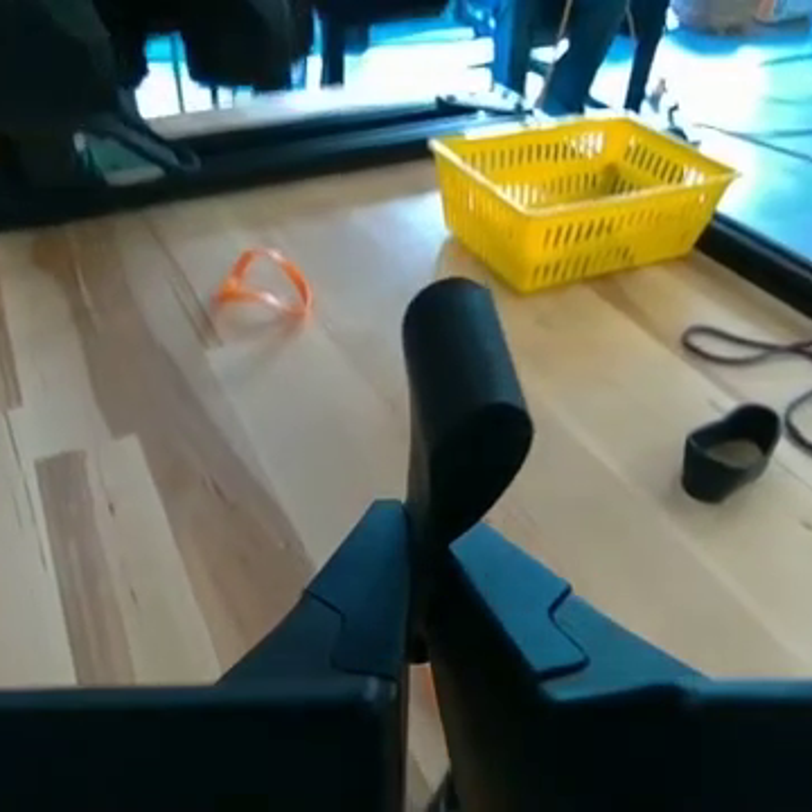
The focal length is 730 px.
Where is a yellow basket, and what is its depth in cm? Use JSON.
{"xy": [544, 222], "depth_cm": 38.1}
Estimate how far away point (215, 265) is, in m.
0.439
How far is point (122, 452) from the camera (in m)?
0.316
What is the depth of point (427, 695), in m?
0.234
